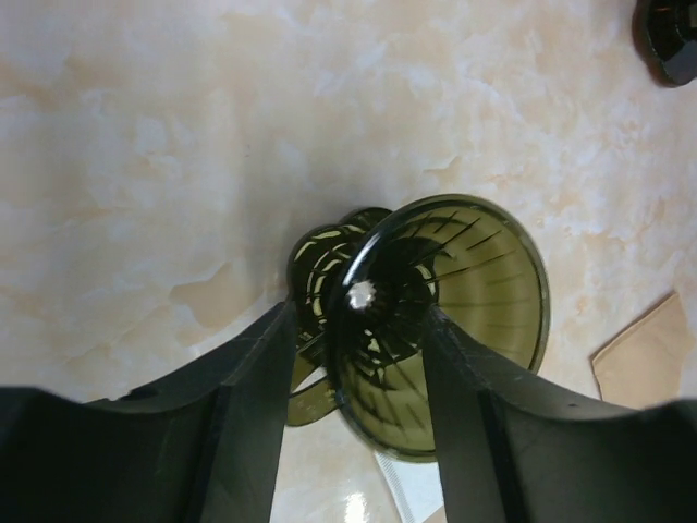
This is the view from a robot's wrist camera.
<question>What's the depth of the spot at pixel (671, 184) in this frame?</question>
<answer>From where the picture was taken, the spot at pixel (671, 184) is about 346mm away.</answer>
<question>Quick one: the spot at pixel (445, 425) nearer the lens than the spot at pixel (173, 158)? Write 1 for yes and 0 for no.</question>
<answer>1</answer>
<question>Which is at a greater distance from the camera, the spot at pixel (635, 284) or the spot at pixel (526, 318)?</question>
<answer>Depth comparison of the spot at pixel (635, 284) and the spot at pixel (526, 318): the farther is the spot at pixel (635, 284).</answer>
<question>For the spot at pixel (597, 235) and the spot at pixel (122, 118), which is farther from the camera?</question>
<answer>Between the spot at pixel (597, 235) and the spot at pixel (122, 118), the greater distance from the camera belongs to the spot at pixel (597, 235).</answer>
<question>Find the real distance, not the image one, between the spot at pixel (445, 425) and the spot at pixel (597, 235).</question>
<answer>The segment joining the spot at pixel (445, 425) and the spot at pixel (597, 235) has a length of 271mm.</answer>
